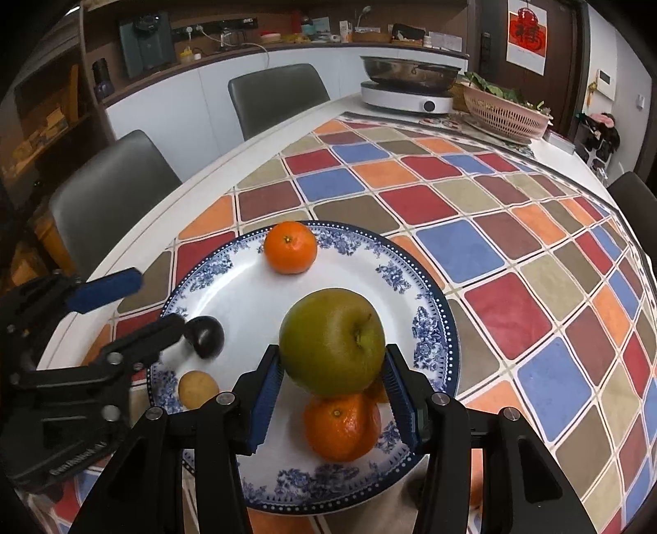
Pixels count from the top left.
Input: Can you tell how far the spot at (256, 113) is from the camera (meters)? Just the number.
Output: 0.582
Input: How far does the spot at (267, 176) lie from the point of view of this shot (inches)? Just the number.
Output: 12.4
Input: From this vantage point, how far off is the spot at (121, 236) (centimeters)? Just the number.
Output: 49.6
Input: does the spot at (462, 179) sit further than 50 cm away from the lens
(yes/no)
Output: no
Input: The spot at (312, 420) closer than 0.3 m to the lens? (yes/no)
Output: yes
